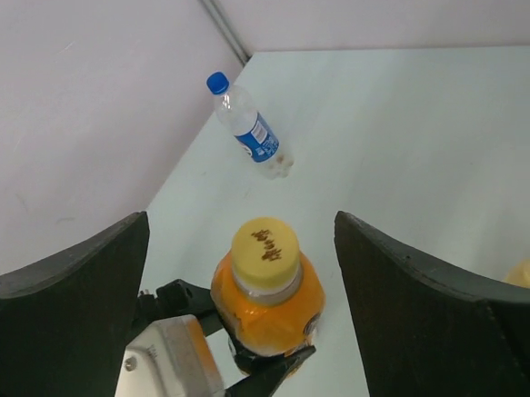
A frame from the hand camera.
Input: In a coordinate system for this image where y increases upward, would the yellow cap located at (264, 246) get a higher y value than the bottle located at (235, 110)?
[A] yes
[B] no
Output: B
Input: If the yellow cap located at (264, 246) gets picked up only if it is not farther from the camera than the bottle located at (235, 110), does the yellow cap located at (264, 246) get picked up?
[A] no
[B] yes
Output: B
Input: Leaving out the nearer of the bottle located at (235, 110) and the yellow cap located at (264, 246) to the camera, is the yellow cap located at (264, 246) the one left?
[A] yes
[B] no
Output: B
